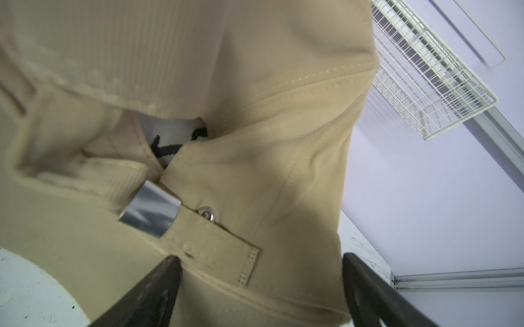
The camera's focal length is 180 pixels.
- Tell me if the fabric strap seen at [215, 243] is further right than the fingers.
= No.
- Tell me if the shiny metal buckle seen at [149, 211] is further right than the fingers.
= No.
